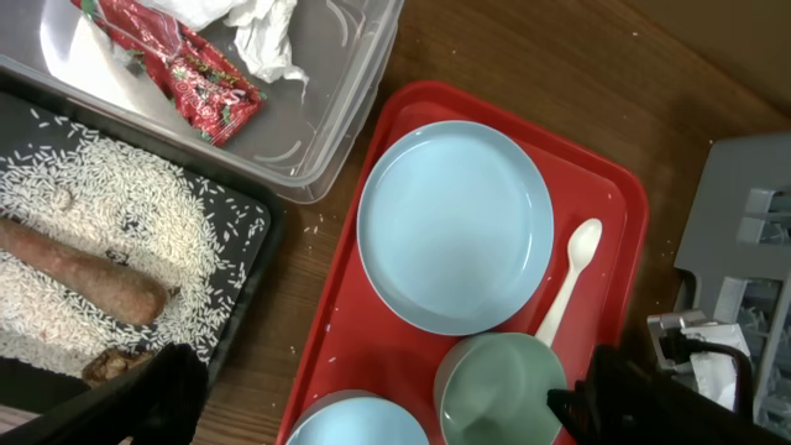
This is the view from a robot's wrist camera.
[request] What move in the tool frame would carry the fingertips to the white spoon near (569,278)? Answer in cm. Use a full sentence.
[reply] The fingertips will meet the white spoon near (569,278) after a gripper-frame move of 16.8 cm to the right, 14.8 cm down and 25.6 cm forward.
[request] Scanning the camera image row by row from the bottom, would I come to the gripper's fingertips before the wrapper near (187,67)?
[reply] Yes.
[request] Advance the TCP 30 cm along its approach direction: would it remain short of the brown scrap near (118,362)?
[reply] no
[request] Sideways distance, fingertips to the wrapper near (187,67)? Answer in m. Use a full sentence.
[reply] The lateral move that lines the hand up with the wrapper near (187,67) is 0.150 m to the left.
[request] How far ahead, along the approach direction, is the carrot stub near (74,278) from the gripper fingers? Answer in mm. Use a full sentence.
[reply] The fingertips would draw level with the carrot stub near (74,278) after a forward move of 146 mm.
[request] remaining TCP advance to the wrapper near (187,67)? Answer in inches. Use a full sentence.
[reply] Looking down the gripper's axis, the fingertips are behind the wrapper near (187,67) by 9.2 in.
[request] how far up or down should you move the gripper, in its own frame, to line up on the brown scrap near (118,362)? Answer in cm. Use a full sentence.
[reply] In the gripper frame, the vertical correction needed to align with the brown scrap near (118,362) is 14.1 cm down.
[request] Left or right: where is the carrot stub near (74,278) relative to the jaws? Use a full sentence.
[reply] To bring the tool in line with the carrot stub near (74,278), nudge it left.
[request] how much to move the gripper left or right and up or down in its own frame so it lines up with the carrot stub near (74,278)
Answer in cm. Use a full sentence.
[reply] The sideways and vertical offset from the gripper's axis to the carrot stub near (74,278) is 21.1 cm to the left and 7.5 cm down.
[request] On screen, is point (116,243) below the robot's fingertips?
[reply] No.
